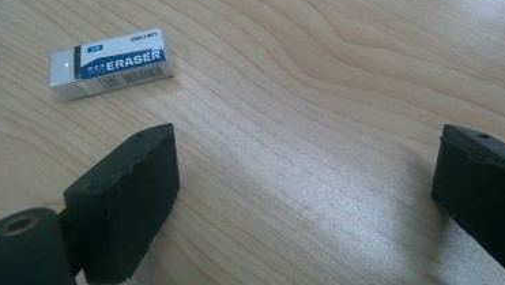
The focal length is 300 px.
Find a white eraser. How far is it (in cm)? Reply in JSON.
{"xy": [109, 64], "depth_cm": 11.1}
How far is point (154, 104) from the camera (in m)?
0.116
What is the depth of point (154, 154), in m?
0.074
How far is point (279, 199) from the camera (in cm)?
9.9
